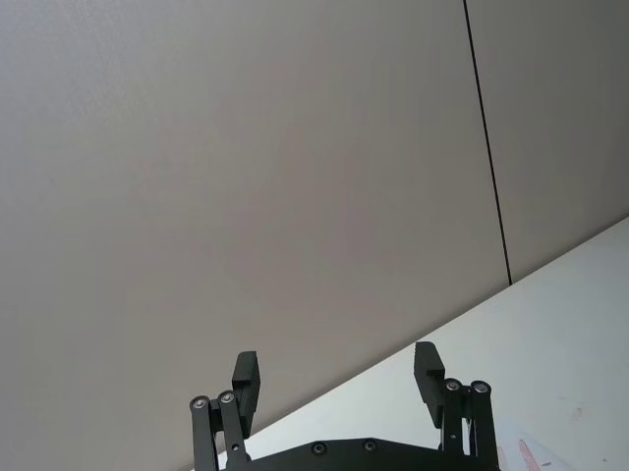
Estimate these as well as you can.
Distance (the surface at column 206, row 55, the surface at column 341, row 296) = 0.289 m.
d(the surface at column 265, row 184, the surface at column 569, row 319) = 0.342 m.
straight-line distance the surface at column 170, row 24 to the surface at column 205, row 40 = 0.031 m.
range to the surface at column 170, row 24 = 0.329 m.
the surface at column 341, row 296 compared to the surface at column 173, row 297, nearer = The surface at column 173, row 297.
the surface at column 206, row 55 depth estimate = 0.346 m.
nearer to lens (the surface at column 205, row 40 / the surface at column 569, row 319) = The surface at column 205, row 40.
